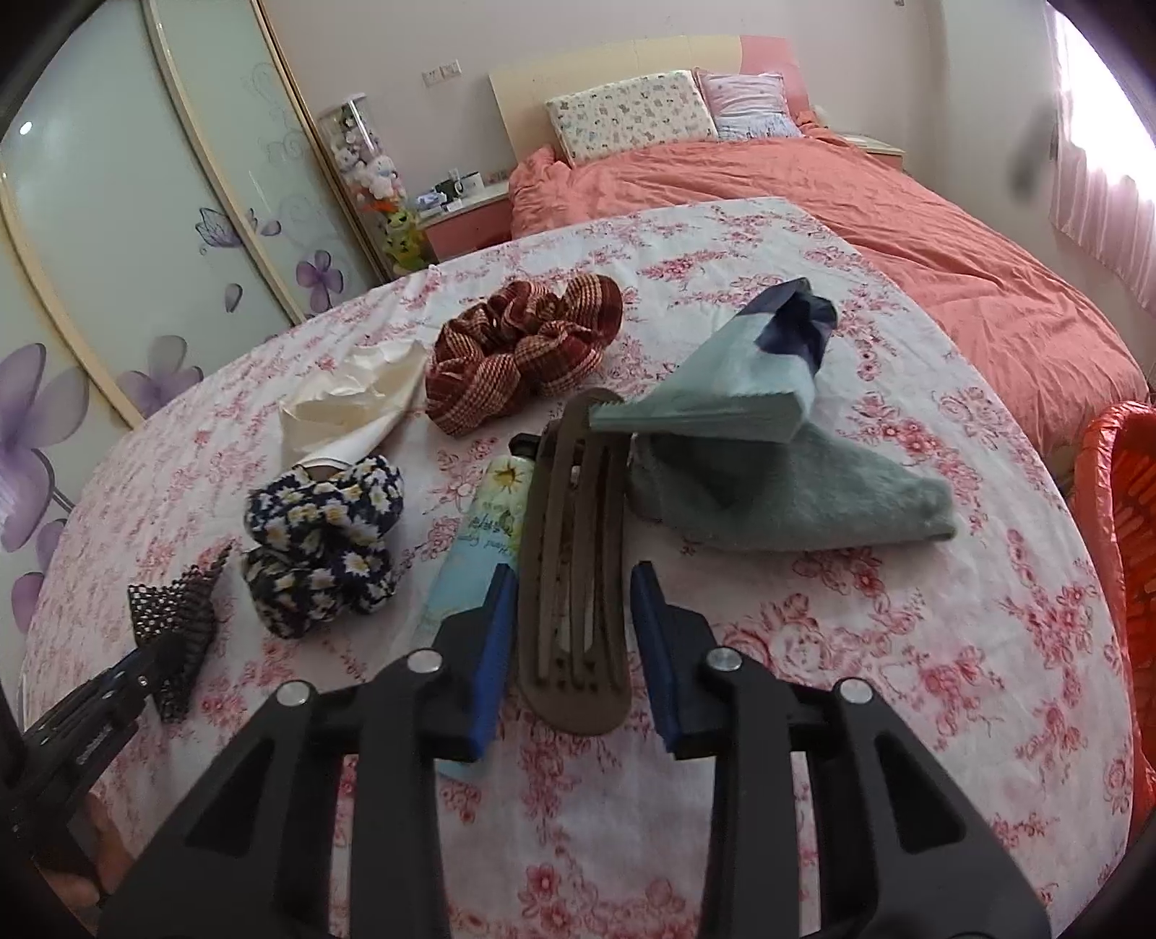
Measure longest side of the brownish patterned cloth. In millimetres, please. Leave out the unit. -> 94
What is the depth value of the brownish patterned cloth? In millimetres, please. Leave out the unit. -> 180
